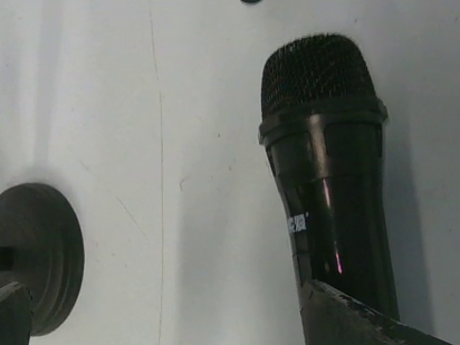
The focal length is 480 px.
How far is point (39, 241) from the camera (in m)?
0.322
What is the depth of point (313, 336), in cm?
13.9
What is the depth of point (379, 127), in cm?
18.2
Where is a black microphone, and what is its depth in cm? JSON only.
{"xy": [329, 200], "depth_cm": 17.7}
